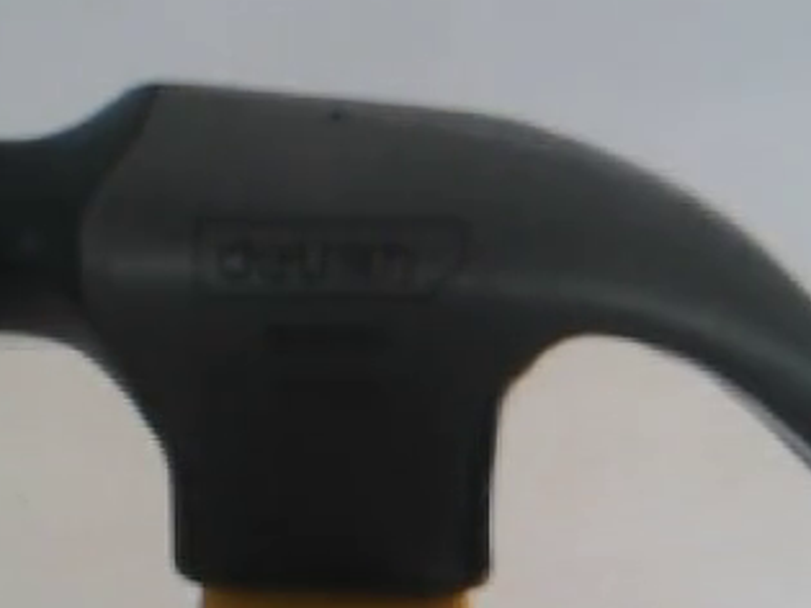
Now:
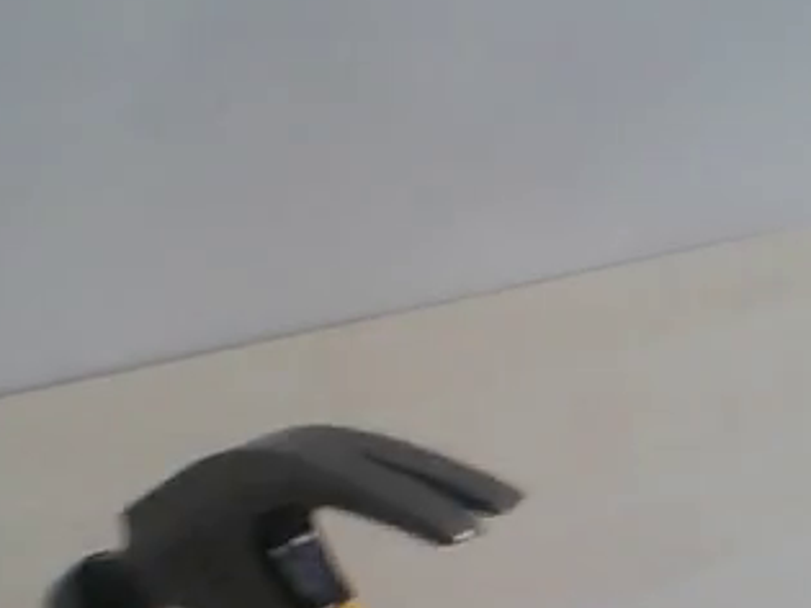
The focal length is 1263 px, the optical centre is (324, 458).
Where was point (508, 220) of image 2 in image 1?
hidden
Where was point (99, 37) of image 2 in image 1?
out of view
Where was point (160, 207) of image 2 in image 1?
hidden
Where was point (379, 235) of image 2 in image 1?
hidden
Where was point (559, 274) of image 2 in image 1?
hidden
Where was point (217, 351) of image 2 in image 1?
hidden
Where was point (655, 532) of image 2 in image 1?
[623, 580]
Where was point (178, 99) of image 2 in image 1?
[186, 60]
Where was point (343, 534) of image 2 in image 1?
hidden
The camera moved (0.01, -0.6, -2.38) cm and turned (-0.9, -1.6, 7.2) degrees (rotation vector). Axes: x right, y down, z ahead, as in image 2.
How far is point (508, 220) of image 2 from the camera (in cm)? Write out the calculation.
Same point in image 1: hidden, so can't triangulate
Depth by eye ≈ 54.6 cm
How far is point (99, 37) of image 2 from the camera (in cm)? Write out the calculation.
Same point in image 1: out of view, so can't triangulate
Depth by eye ≈ 38.2 cm
